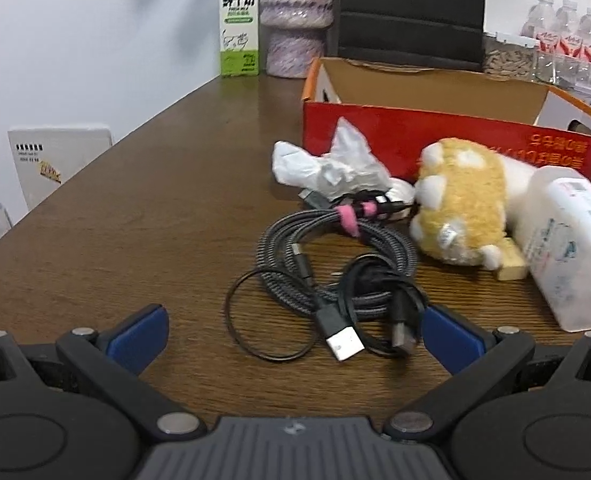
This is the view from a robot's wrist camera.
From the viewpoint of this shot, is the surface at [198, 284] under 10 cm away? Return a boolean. false
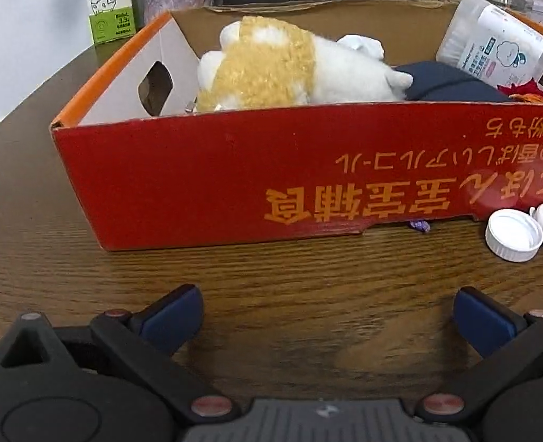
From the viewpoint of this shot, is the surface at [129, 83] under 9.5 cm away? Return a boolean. false
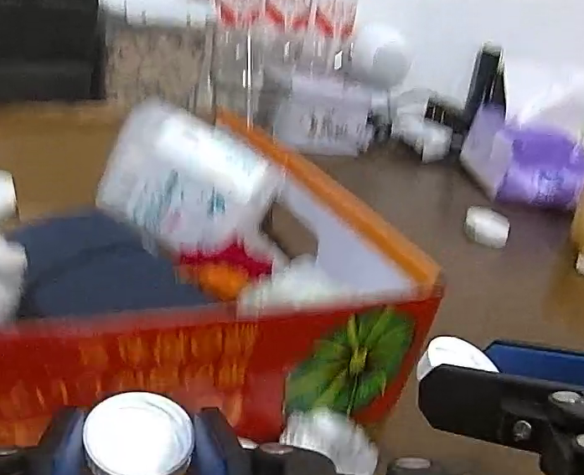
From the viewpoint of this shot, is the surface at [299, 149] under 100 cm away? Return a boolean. true
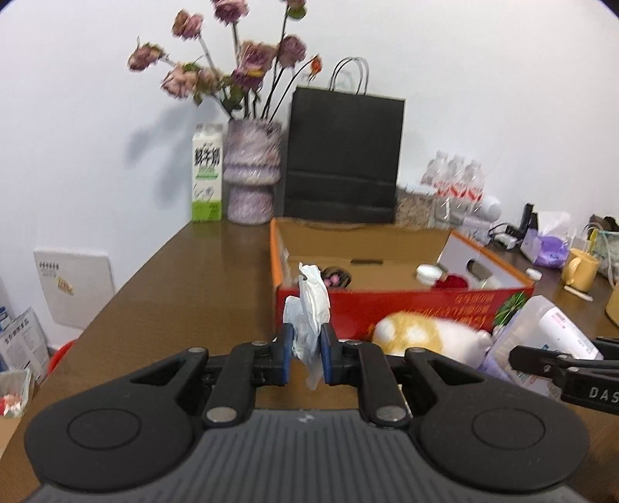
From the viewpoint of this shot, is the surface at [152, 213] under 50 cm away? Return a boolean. false
